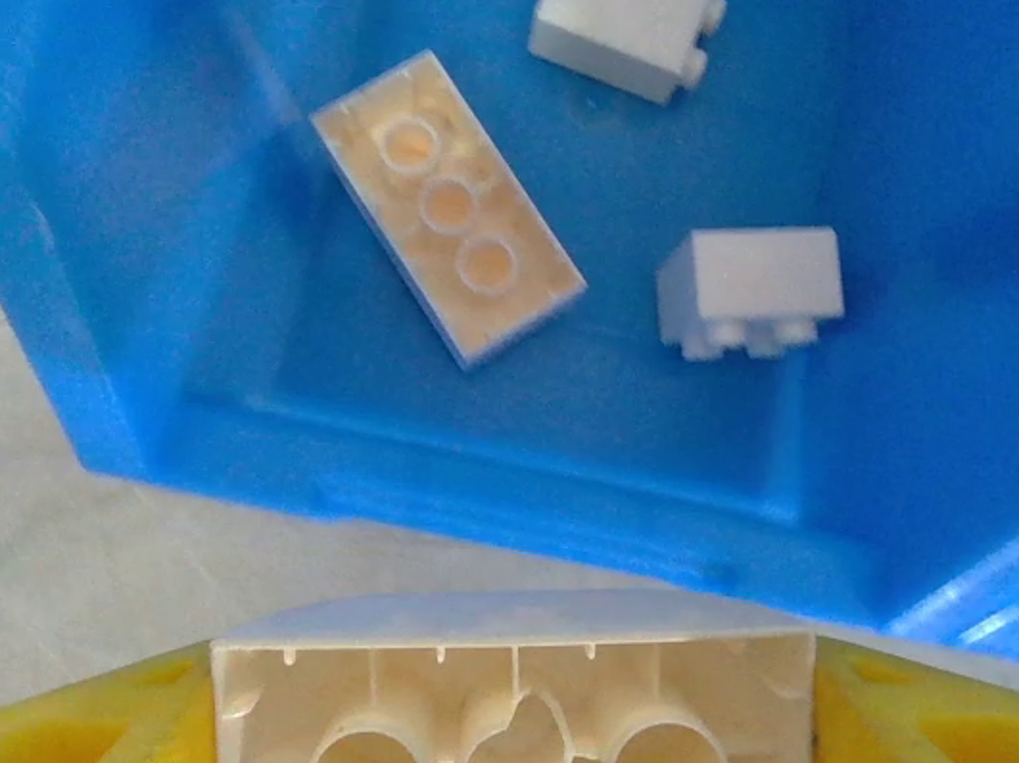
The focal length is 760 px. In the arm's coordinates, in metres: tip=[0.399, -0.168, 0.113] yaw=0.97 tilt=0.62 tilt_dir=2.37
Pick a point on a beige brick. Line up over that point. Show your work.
Beige brick: pixel (515, 691)
Spot straight below the gripper: (517, 680)
Error right in the picture ~ -0.001 m
Error up in the picture ~ 0.002 m
Picture right, in the arm's axes = (cos(yaw), sin(yaw)) = (cos(0.97), sin(0.97)) = (0.565, 0.825)
Picture up, in the arm's axes = (-sin(yaw), cos(yaw)) = (-0.825, 0.565)
Move = error right * picture right + error up * picture up = -0.001 * (0.565, 0.825) + 0.002 * (-0.825, 0.565) = (-0.002, 0.000) m
Goal = tip + move = (0.399, -0.168) + (-0.002, 0.000) = (0.397, -0.168) m
Length of the move = sqrt((-0.002)**2 + 0.000**2) = 0.002 m
Already lined up (within 0.02 m)? 0.002 < 0.02, so yes
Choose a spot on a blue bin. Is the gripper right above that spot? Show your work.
Blue bin: pixel (484, 480)
Spot straight below the gripper: (517, 680)
Error right in the picture ~ -0.001 m
Error up in the picture ~ 0.026 m
Picture right, in the arm's axes = (cos(yaw), sin(yaw)) = (cos(0.97), sin(0.97)) = (0.565, 0.825)
Picture up, in the arm's axes = (-sin(yaw), cos(yaw)) = (-0.825, 0.565)
Move = error right * picture right + error up * picture up = -0.001 * (0.565, 0.825) + 0.026 * (-0.825, 0.565) = (-0.022, 0.014) m
Goal = tip + move = (0.399, -0.168) + (-0.022, 0.014) = (0.377, -0.154) m
Length of the move = sqrt((-0.022)**2 + 0.014**2) = 0.026 m
Lined up (within 0.02 m)? 0.026 >= 0.02, so no
